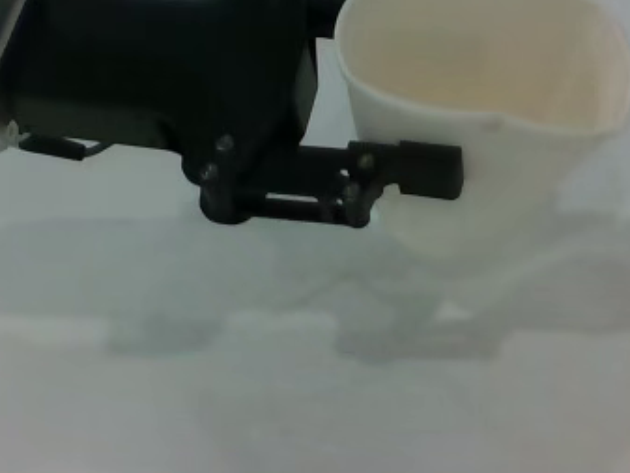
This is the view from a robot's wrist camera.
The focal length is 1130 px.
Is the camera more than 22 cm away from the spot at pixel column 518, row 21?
Yes
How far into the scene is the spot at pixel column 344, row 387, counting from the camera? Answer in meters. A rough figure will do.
The spot at pixel column 344, row 387 sits about 0.39 m away.
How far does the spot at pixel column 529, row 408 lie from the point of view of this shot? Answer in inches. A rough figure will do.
It's about 14 in away.
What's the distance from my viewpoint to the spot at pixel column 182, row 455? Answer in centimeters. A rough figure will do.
I'd estimate 39 cm.
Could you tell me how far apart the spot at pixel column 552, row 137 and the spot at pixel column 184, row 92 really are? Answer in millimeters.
My estimate is 101 mm.
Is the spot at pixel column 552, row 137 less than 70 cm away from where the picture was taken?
Yes
